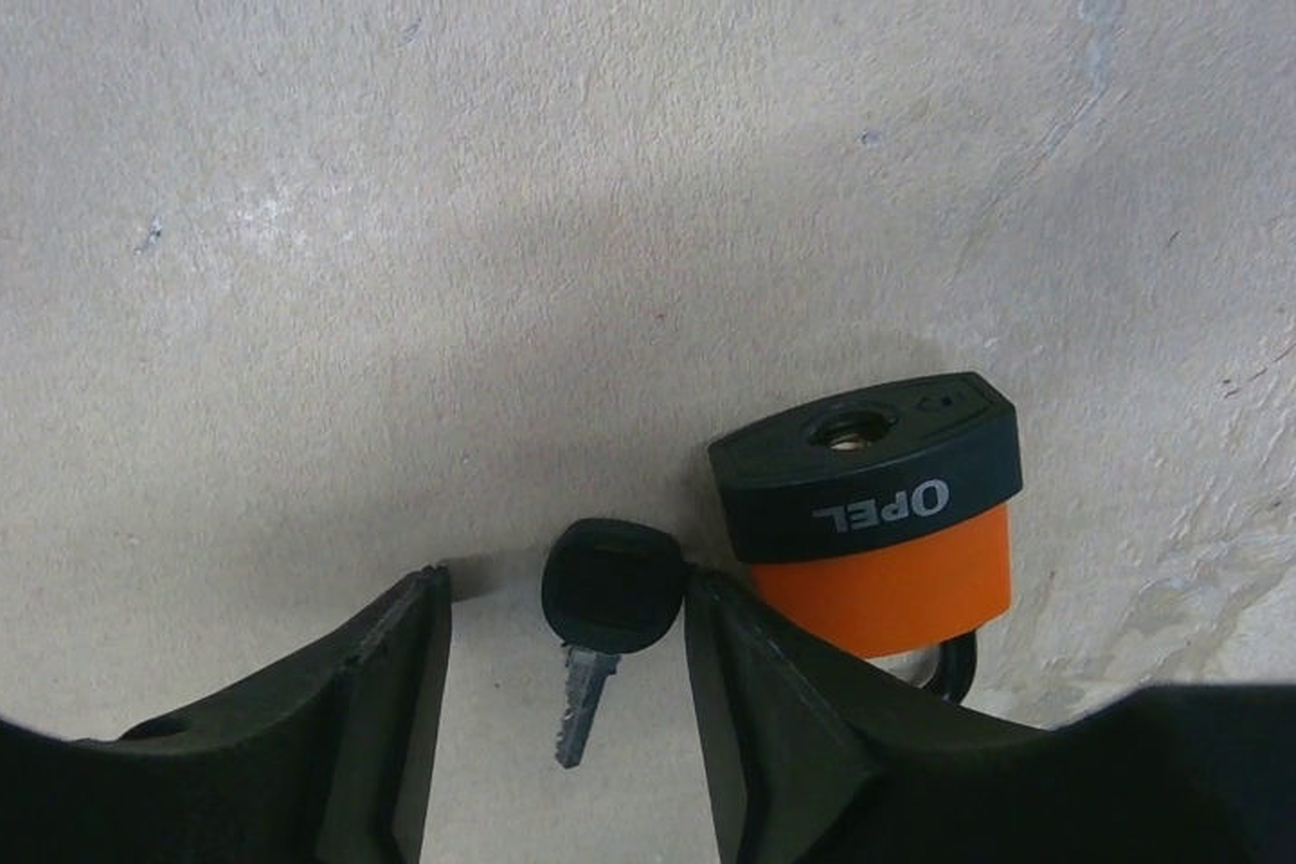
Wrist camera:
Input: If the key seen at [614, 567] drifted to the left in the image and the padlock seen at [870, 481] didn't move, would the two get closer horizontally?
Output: no
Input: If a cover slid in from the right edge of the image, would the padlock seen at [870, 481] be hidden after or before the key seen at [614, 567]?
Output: before
